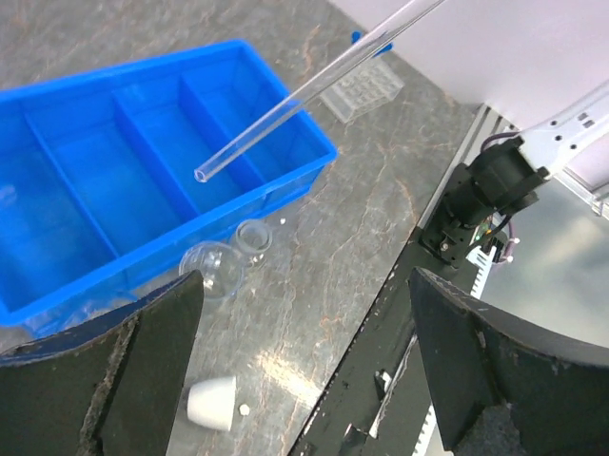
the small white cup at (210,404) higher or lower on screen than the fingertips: Lower.
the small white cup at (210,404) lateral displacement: Left: 0.08 m.
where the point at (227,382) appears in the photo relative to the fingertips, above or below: Below.
